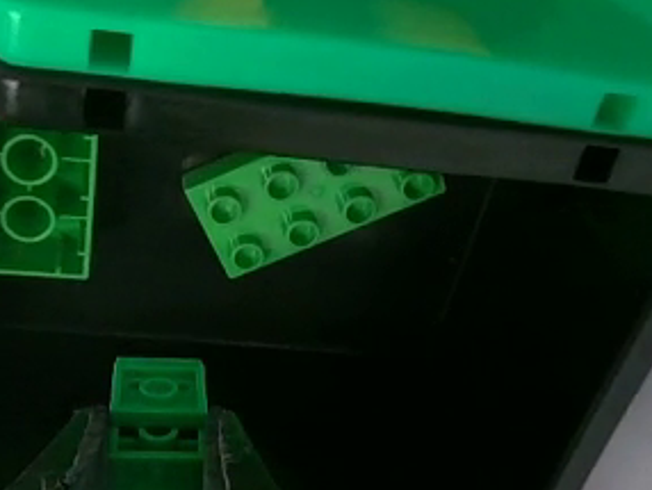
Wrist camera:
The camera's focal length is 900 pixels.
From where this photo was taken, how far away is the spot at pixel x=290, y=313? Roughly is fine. 27 cm
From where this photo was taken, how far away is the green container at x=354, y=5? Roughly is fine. 17 cm
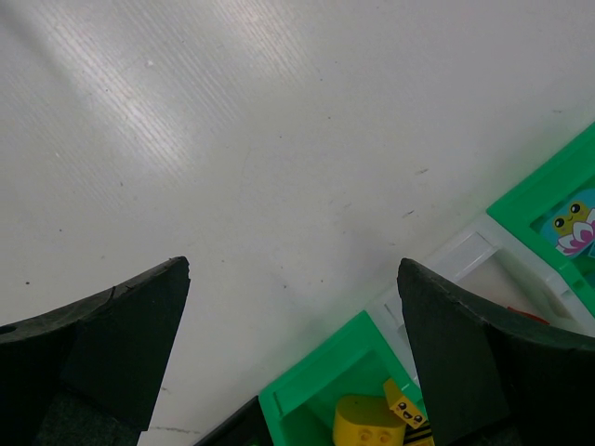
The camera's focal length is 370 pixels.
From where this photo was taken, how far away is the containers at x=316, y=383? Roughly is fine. 29 cm
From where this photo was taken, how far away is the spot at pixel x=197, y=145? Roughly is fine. 30 cm
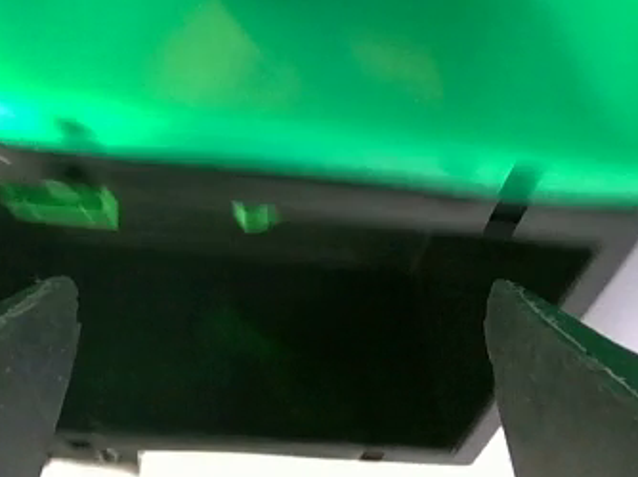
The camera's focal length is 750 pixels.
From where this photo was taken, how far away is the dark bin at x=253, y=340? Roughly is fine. 26 cm
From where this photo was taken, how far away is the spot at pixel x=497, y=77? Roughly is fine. 17 cm
